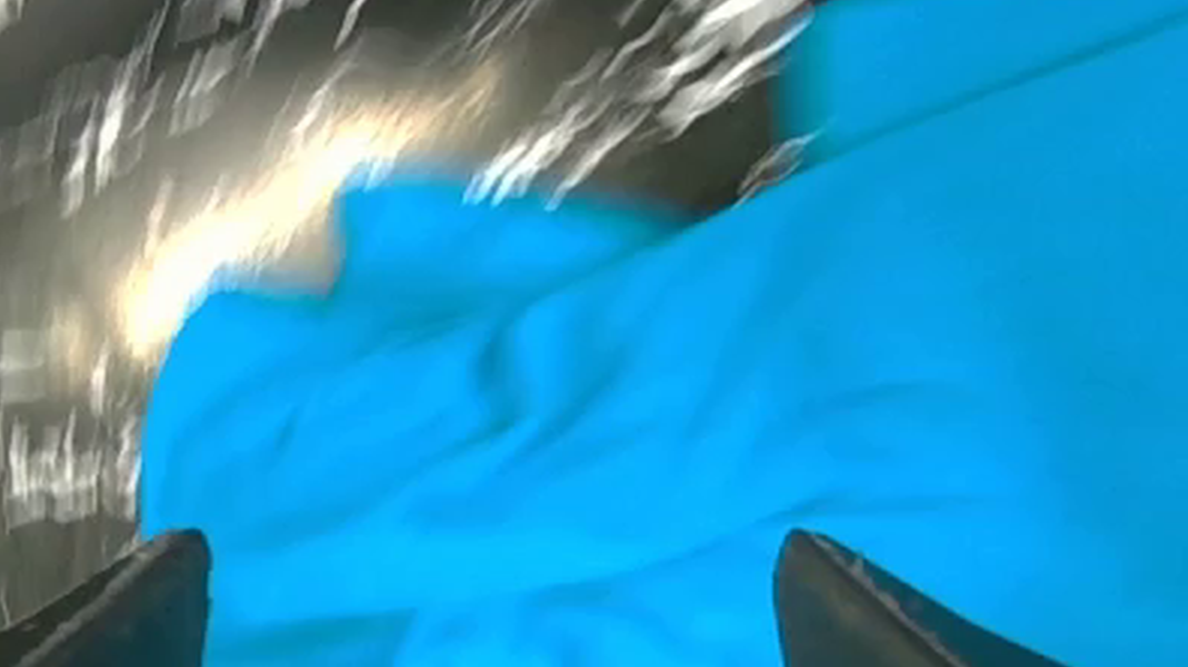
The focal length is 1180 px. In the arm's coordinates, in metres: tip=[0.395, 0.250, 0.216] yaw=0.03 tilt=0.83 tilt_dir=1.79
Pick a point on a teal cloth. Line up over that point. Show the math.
Teal cloth: pixel (1081, 344)
Spot straight below the gripper: (632, 433)
Offset right in the image ≈ 0.116 m
Offset up in the image ≈ 0.024 m
Image right, in the arm's axes = (cos(yaw), sin(yaw)) = (cos(0.03), sin(0.03)) = (1.000, 0.030)
Image up, in the arm's axes = (-sin(yaw), cos(yaw)) = (-0.030, 1.000)
Move = offset right · image right + offset up · image up = 0.116 · (1.000, 0.030) + 0.024 · (-0.030, 1.000) = (0.115, 0.027) m
New position = tip + move = (0.395, 0.250) + (0.115, 0.027) = (0.510, 0.277) m
Length of the move = √(0.115² + 0.027²) = 0.118 m
Lined up before moving (within 0.02 m)? 0.118 ≥ 0.02, so no
